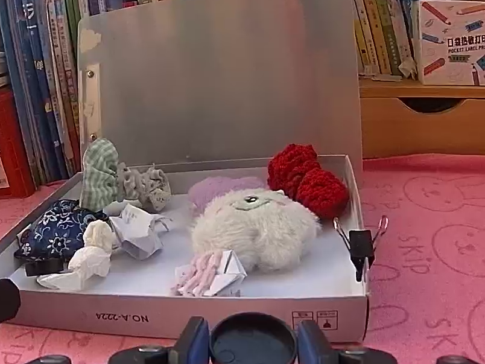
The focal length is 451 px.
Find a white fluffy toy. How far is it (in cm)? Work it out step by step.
Pixel: (255, 227)
Opposite edges: (201, 213), (311, 246)
Size in pixels = √((311 - 201)² + (246 - 213)²) = 115 px
Real size ≈ 8.8 cm
Depth = focal length × real size / size in pixels = 451 × 8.8 / 115 = 34.5 cm
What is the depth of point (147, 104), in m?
0.475
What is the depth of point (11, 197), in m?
0.531
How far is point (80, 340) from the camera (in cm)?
27.8
